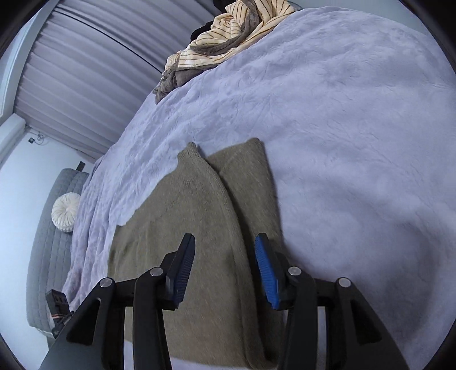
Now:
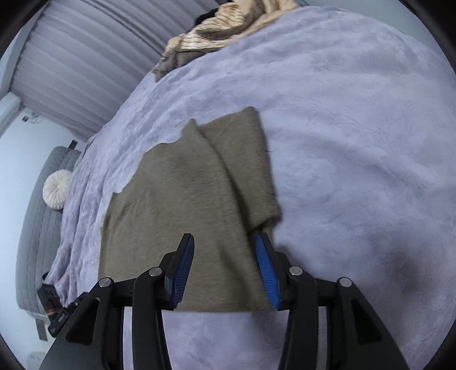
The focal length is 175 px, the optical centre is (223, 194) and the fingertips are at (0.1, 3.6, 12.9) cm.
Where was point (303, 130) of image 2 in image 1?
[321, 170]
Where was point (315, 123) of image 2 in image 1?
[334, 159]
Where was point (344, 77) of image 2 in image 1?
[365, 93]
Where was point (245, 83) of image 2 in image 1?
[247, 106]
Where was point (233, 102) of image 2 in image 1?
[234, 131]
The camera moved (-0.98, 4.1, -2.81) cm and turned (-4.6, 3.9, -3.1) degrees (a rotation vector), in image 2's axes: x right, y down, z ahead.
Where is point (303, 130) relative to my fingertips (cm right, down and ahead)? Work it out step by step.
Match in image 1: (321, 170)
Lens distortion: too large to triangulate
Estimated depth ≈ 15.9 cm
Right of the camera ≈ 8.3 cm
Down from the camera ≈ -6.6 cm
From the fingertips = (right, down, depth) - fingertips = (8.3, -6.6, 15.9) - (0.1, 3.6, 12.9) = (8.2, -10.2, 3.0) cm
Is that point where the fingertips would close? no
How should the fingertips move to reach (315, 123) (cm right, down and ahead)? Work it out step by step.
Match in image 1: (334, 159)
Lens distortion: too large to triangulate
Estimated depth ≈ 15.3 cm
Right of the camera ≈ 9.5 cm
Down from the camera ≈ -7.4 cm
From the fingertips = (right, down, depth) - fingertips = (9.5, -7.4, 15.3) - (0.1, 3.6, 12.9) = (9.4, -11.0, 2.4) cm
Is that point where the fingertips would close? no
